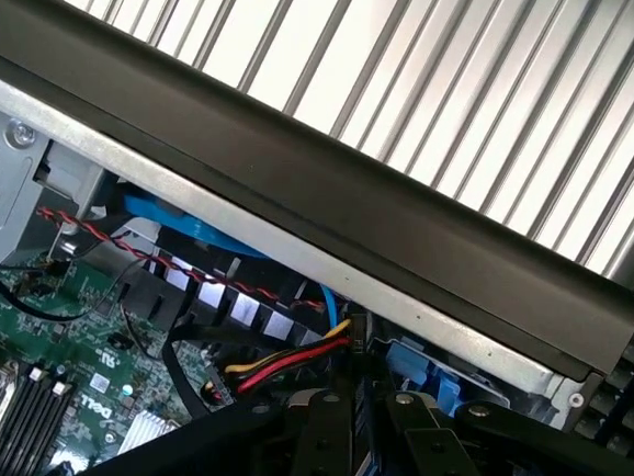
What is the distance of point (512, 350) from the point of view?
14.9 centimetres

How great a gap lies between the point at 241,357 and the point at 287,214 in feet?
0.380

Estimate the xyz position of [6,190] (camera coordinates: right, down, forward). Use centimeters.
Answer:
(-17.3, -2.7, 24.2)

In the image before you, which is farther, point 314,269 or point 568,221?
point 568,221

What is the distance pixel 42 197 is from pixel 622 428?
38.5 cm

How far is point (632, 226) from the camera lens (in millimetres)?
307

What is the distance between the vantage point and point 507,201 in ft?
1.040

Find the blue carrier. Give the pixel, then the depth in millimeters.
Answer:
[419,378], 161 millimeters

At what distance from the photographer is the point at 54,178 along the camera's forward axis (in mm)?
242

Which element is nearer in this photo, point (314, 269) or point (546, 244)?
point (314, 269)

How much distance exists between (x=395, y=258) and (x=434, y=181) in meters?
0.189

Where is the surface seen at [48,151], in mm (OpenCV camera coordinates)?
(-148, -47, 240)

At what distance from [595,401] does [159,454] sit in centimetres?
29.6

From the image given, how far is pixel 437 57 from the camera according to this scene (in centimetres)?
32.3

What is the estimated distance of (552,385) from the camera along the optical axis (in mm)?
147

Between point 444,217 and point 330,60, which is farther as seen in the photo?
point 330,60

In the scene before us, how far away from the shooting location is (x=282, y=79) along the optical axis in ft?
1.087

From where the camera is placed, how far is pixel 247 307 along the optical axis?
23.1 centimetres
